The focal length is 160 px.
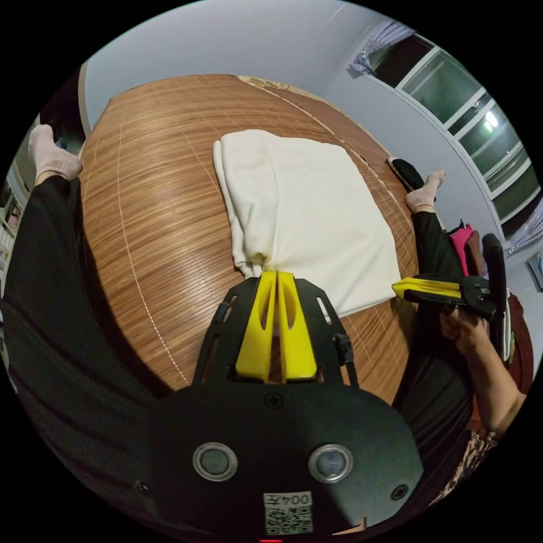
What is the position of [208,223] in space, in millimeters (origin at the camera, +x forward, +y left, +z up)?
(191, 86, 70)

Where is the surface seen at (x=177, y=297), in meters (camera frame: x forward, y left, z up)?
(0.155, 0.106, -0.023)

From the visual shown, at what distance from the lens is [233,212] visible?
0.193m

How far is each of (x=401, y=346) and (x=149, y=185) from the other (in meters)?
0.562

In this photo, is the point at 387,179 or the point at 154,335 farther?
the point at 387,179

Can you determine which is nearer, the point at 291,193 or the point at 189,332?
the point at 189,332

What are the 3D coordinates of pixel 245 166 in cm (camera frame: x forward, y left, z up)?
(20.9, 4.4, 17.0)

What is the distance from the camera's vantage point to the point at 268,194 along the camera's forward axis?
0.204 metres

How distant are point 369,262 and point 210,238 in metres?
0.247

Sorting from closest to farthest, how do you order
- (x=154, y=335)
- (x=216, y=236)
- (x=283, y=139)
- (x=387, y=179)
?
1. (x=154, y=335)
2. (x=216, y=236)
3. (x=283, y=139)
4. (x=387, y=179)

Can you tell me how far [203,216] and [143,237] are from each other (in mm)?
84

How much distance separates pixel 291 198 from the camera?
22.2cm

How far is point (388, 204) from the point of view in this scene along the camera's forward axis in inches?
15.84

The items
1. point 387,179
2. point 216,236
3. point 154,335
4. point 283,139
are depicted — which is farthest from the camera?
point 387,179

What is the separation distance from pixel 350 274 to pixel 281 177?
7.32 inches

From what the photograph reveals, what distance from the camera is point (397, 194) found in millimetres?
491

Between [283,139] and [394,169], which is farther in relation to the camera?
[394,169]

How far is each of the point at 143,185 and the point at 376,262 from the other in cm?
40.9

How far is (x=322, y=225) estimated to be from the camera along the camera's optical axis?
0.226 m

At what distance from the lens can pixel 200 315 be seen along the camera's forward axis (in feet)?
0.519

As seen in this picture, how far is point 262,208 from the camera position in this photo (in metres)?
0.192

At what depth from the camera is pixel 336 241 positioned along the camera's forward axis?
22.7 cm

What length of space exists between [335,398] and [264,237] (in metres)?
0.165
